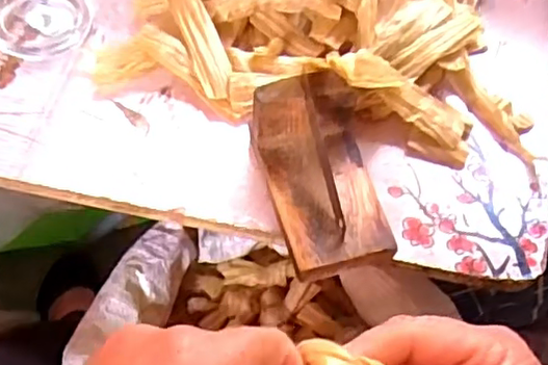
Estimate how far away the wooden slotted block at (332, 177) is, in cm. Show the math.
Opposite edges: (282, 79), (346, 267)
Actual span ~ 11.6 cm
Span in the image = sqrt((346 - 282)**2 + (267 - 79)**2) = 199 px
Focal length ~ 650 px
Depth = focal length * actual span / span in the image = 650 * 11.6 / 199 = 37.9 cm
